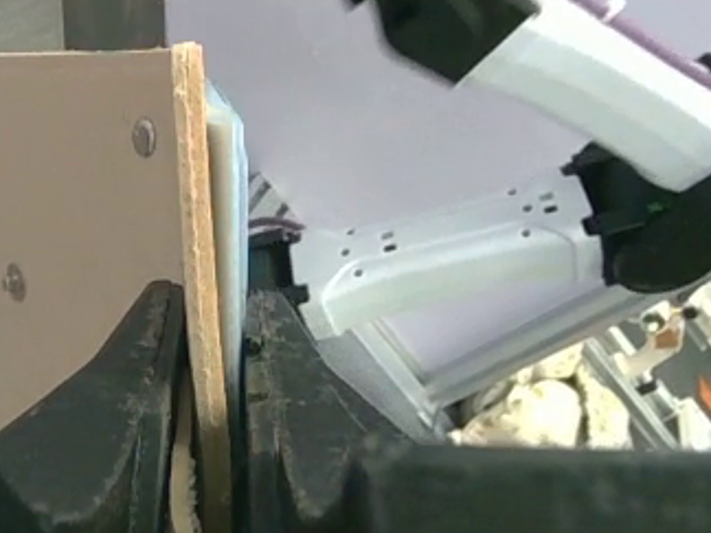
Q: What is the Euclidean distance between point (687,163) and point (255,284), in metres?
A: 0.272 m
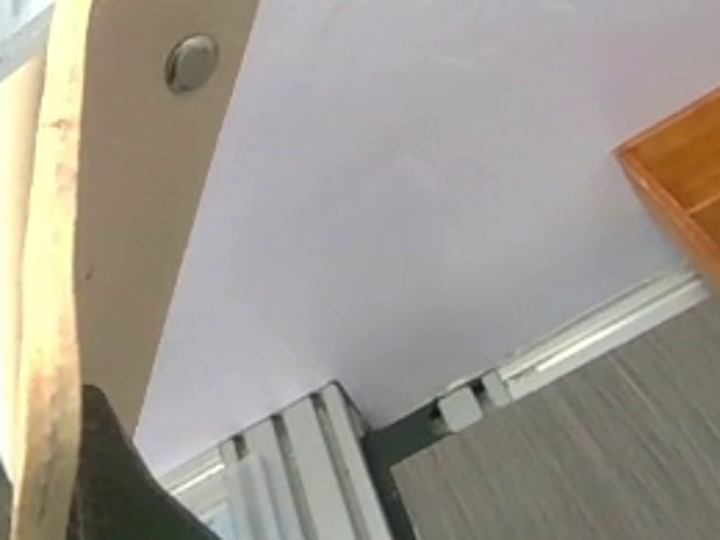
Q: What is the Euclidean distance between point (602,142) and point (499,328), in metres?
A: 0.135 m
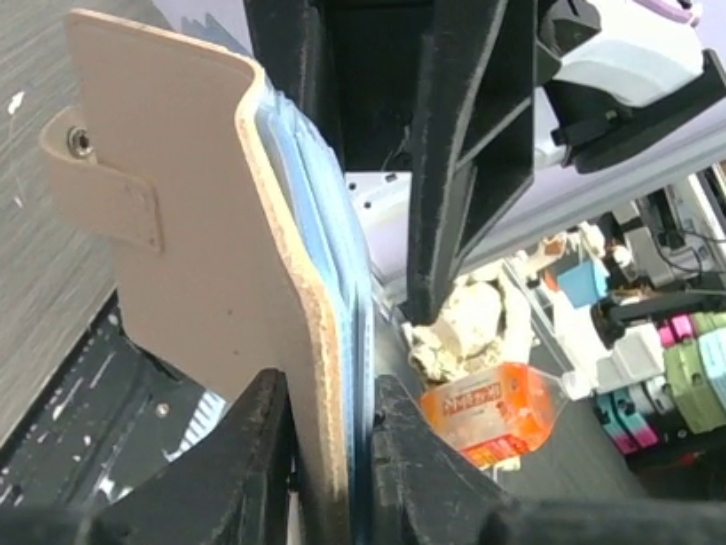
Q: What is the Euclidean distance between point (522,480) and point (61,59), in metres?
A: 3.119 m
